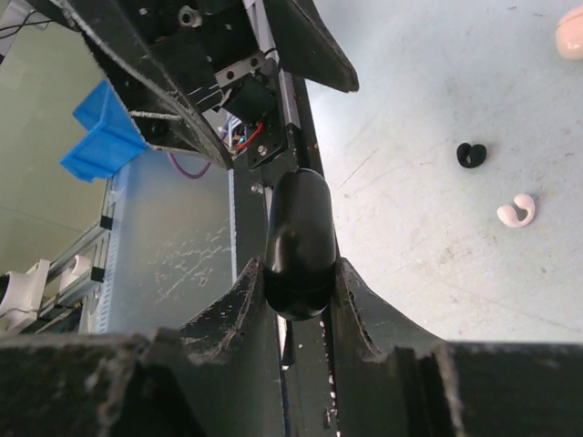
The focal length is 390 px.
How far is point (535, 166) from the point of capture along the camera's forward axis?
0.307 meters

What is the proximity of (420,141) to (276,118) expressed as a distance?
0.236 metres

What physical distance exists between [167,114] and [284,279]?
137 millimetres

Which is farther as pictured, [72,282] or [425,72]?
[72,282]

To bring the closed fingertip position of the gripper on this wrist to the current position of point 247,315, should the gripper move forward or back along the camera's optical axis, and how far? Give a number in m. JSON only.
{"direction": "back", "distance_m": 0.058}

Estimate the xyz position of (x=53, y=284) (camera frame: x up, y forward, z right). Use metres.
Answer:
(-0.157, 0.944, -0.567)

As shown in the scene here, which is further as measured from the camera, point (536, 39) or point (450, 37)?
point (450, 37)

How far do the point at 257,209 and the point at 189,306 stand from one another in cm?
16.9

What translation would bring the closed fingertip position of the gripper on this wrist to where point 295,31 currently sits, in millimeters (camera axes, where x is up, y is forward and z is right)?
(129, 83, -1)

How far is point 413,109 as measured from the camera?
41.2 centimetres

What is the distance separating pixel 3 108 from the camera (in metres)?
1.378

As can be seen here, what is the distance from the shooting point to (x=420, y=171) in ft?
1.242

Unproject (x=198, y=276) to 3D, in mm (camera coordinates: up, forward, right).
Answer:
(-82, 563, -133)

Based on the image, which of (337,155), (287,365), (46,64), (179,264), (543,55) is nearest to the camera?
(543,55)

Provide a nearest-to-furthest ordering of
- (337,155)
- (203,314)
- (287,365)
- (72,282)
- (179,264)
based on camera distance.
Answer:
1. (203,314)
2. (287,365)
3. (337,155)
4. (179,264)
5. (72,282)

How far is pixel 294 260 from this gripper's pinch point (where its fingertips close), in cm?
2.2

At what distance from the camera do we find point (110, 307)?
0.716 m

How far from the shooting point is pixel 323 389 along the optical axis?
1.196 ft

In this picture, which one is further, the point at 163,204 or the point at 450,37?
the point at 163,204

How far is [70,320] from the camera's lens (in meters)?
0.834

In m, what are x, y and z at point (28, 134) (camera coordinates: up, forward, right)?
(0.309, 1.451, -0.961)

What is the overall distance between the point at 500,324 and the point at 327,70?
221mm

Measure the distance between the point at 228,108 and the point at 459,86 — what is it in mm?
312

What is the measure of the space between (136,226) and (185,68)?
58.5 cm

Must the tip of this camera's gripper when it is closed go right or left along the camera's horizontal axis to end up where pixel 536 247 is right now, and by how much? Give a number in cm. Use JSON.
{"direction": "right", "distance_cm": 18.0}

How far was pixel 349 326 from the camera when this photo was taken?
90 millimetres

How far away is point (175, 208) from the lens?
0.681 meters
